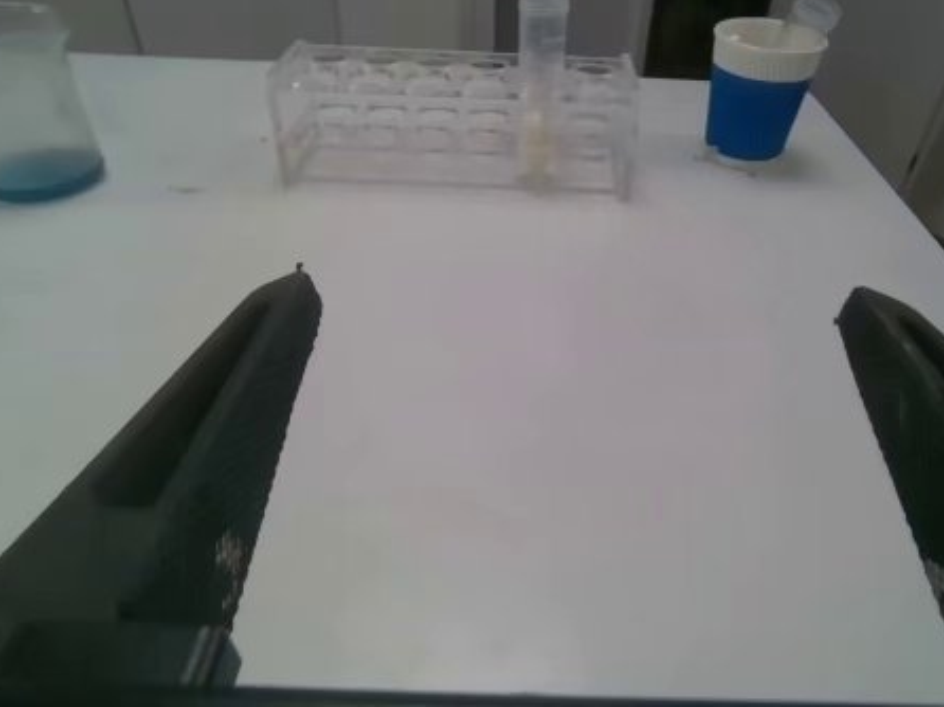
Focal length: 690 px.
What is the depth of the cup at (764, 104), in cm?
49.8
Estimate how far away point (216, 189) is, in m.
0.459
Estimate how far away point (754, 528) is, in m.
0.266
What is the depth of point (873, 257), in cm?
42.3
